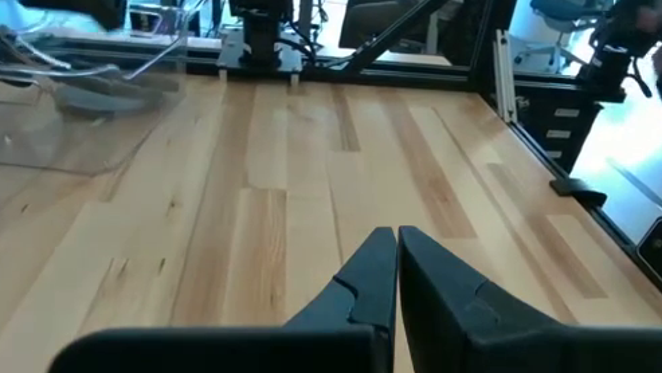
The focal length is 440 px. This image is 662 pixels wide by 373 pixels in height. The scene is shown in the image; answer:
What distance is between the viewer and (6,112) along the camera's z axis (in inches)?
20.08

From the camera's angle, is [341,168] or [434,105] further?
[434,105]

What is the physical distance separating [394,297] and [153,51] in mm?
704

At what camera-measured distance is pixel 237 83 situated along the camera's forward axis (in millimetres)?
643

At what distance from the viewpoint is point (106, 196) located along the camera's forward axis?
1.327ft

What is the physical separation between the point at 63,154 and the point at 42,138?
0.141ft

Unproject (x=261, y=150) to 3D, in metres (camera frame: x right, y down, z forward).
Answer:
(-0.077, -0.040, 0.493)

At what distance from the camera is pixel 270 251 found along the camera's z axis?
364 millimetres

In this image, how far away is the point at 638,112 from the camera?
10.011 ft

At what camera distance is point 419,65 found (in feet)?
2.403

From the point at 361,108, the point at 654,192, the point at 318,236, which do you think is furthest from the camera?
the point at 654,192

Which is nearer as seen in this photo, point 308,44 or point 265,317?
point 265,317

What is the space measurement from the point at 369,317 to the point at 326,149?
1.480 feet

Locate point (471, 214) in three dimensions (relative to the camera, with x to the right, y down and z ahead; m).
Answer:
(0.142, 0.028, 0.429)

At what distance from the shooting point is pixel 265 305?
1.044 feet

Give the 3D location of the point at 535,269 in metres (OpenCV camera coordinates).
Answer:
(0.178, 0.072, 0.370)

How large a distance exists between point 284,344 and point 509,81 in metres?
0.687

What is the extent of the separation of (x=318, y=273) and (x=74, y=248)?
0.190 metres

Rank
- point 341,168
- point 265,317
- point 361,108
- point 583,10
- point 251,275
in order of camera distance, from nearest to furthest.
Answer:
point 265,317 < point 251,275 < point 341,168 < point 361,108 < point 583,10

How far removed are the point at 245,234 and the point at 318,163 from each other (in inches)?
5.39

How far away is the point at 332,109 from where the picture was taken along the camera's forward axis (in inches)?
23.76

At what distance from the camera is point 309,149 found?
50.5 cm

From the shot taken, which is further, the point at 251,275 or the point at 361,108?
the point at 361,108
